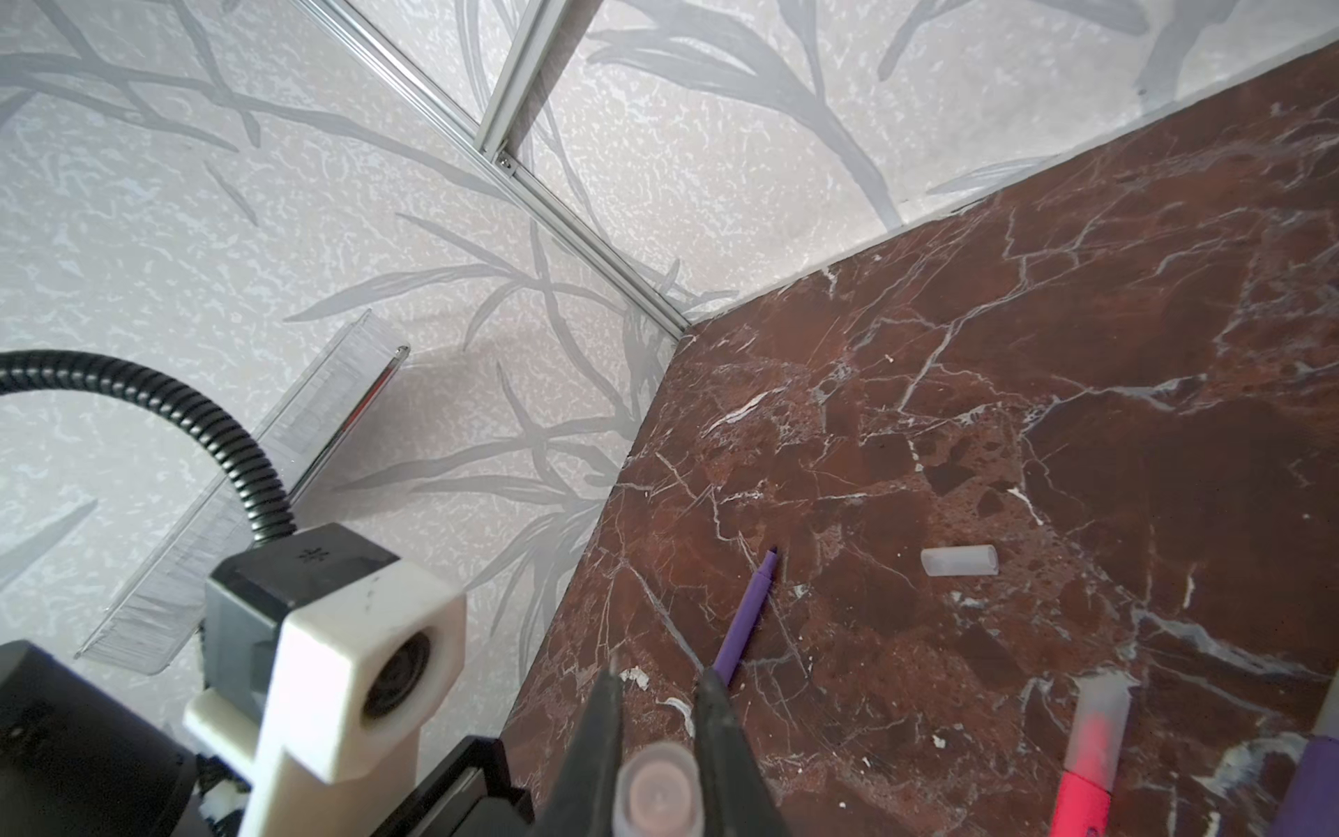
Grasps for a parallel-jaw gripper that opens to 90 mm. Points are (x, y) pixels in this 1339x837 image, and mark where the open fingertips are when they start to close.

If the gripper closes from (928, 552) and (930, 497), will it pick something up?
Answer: No

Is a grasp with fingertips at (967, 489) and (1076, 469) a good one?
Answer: No

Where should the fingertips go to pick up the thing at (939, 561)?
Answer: [[960, 536], [967, 598]]

